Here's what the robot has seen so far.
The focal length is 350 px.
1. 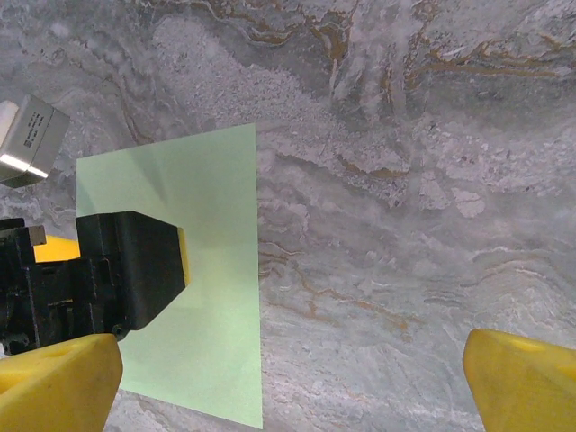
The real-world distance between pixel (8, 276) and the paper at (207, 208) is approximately 0.117m.
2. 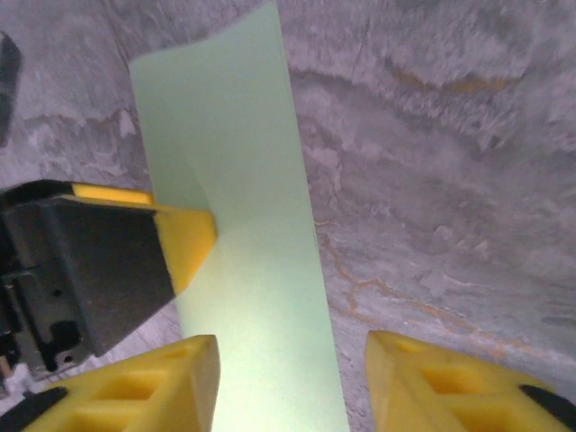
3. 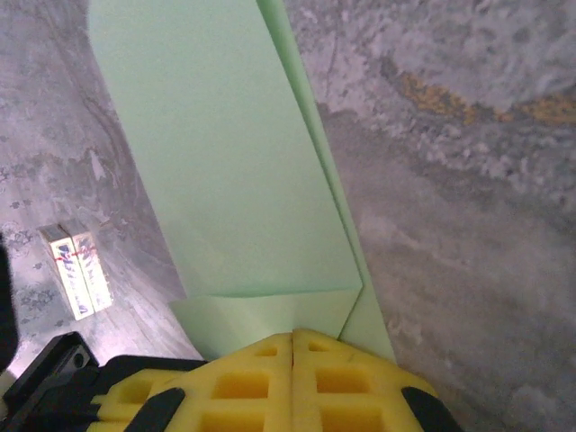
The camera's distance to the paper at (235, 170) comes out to 0.097m.
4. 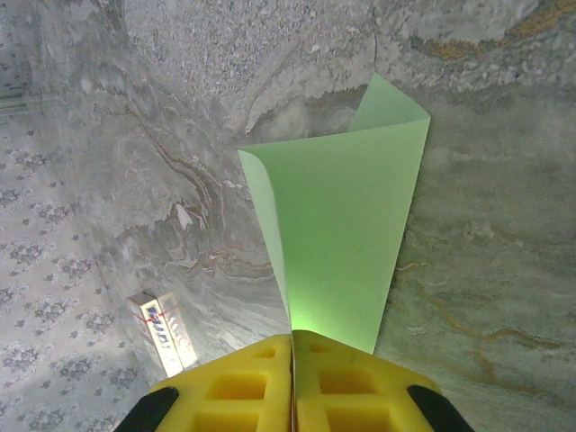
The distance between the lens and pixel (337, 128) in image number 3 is 0.068m.
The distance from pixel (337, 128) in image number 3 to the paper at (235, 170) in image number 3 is 0.038m.
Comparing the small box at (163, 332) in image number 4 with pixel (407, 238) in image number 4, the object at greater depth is the small box at (163, 332) in image number 4.
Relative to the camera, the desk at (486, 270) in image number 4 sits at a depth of 0.090m.
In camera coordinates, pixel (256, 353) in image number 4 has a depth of 0.079m.
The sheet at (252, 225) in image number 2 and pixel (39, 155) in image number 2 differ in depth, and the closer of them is the sheet at (252, 225) in image number 2.
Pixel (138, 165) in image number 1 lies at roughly 0.282m from the camera.
